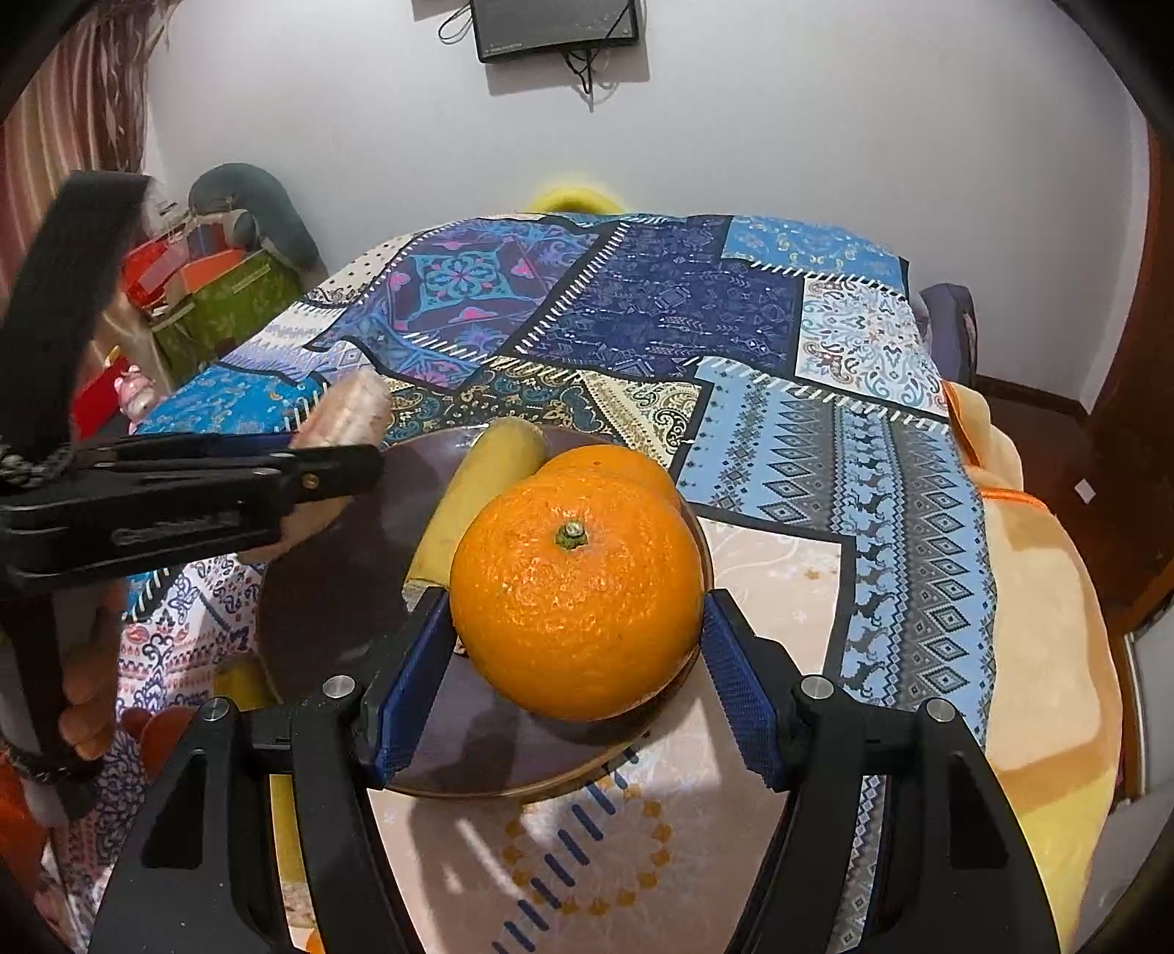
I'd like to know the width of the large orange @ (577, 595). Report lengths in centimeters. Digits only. 6.3
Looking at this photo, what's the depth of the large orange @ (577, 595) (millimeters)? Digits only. 92
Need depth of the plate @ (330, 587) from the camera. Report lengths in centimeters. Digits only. 17.9
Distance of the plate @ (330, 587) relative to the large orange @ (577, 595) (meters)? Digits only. 0.142
